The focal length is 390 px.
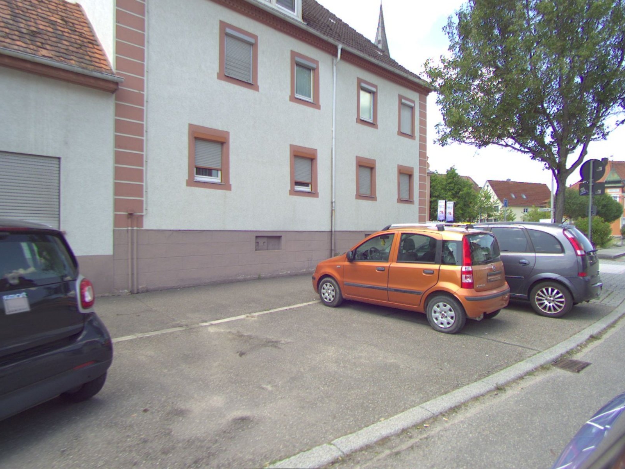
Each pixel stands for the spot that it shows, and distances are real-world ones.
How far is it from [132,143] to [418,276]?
6.39 meters

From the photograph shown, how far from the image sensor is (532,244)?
714 cm

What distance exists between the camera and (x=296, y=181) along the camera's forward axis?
12359 mm

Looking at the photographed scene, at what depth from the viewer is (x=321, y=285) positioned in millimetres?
7603

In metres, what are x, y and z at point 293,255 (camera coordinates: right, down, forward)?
(-0.58, 0.60, 11.43)

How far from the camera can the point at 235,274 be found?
9983mm

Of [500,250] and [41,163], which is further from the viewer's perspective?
[41,163]

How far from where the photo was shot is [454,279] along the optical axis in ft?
18.9

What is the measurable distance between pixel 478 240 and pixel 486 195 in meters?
83.2

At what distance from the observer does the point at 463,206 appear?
70222 mm

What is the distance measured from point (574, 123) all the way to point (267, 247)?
8.26m

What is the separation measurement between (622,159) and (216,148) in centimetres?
8123

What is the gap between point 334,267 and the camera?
737cm

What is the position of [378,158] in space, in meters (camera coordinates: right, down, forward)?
(2.41, -2.71, 14.44)

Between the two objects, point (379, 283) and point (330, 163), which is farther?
point (330, 163)

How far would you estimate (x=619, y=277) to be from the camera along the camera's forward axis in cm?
1260

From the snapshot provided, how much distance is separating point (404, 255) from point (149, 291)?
5.42 meters

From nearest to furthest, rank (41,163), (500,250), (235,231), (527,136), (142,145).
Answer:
(500,250)
(41,163)
(142,145)
(235,231)
(527,136)

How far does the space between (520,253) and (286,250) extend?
599cm

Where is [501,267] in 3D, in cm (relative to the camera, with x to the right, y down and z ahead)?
(290, 49, 619)

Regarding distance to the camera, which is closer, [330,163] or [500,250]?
[500,250]

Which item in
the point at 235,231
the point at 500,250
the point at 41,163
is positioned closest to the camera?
the point at 500,250

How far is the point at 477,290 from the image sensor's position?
5634 millimetres
